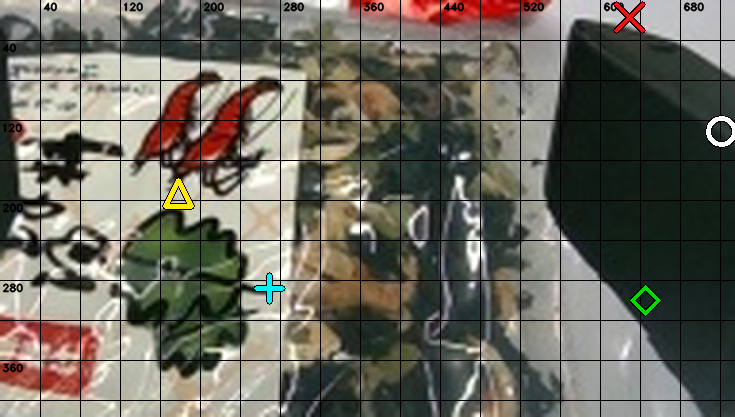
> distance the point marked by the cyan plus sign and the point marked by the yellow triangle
1.2 in
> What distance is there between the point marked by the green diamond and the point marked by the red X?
8.2 in
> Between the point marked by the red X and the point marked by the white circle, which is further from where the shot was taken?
the point marked by the red X
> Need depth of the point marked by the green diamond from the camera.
3.9 in
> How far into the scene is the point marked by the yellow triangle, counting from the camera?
6.9 in
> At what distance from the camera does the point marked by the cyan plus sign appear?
6.4 in
